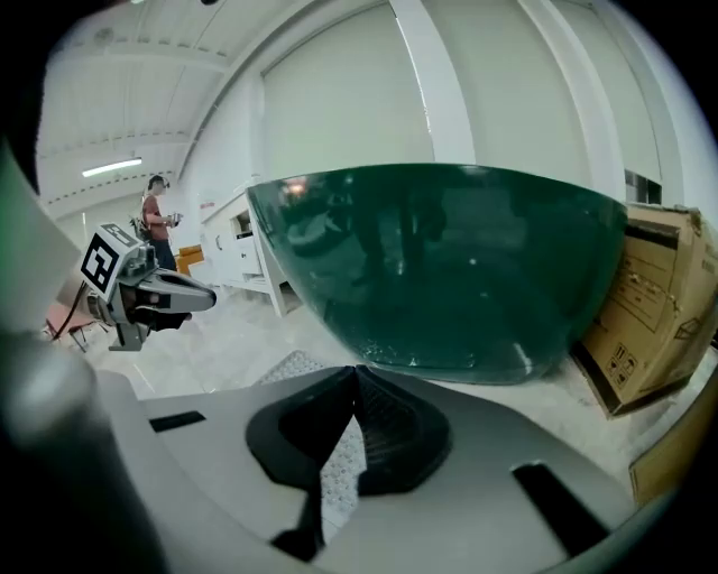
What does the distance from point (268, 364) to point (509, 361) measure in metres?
0.808

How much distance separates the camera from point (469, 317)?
0.307 m

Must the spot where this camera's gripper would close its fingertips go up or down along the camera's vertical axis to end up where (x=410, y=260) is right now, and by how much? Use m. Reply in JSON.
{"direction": "up", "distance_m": 0.094}

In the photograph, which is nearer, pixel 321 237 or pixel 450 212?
pixel 450 212

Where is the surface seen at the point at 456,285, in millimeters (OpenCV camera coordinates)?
(176, 4, 286)

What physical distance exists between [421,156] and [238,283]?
1.526m

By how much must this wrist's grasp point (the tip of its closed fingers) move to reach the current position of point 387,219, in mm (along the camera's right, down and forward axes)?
(54, -161, 168)

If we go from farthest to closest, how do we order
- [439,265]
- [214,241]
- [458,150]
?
[214,241] → [458,150] → [439,265]

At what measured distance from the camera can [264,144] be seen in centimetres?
132.6

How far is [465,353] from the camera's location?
1.167 ft

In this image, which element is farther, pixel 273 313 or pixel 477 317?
pixel 273 313

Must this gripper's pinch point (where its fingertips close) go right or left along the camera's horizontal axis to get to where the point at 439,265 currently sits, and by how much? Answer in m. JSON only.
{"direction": "right", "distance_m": 0.146}

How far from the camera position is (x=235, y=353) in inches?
26.45

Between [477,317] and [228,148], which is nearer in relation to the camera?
[477,317]

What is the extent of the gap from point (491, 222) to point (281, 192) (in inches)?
15.86

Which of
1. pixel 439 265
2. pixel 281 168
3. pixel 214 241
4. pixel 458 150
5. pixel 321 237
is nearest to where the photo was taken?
pixel 439 265

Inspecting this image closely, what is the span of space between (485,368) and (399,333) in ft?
0.844

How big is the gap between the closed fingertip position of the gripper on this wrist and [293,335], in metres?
0.783

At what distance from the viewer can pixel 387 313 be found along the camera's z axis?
373 mm

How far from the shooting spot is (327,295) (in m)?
0.416

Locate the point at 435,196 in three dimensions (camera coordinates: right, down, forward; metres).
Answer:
(0.117, -0.133, 0.232)

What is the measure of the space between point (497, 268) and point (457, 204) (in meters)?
0.130

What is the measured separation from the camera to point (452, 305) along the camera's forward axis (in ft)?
1.010

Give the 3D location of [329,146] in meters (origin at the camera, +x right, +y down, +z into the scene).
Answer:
(-0.231, -1.038, 1.067)

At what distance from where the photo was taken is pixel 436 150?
27.38 inches

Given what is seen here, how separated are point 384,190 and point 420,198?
2.35 inches

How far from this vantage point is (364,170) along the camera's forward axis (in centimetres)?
25.1
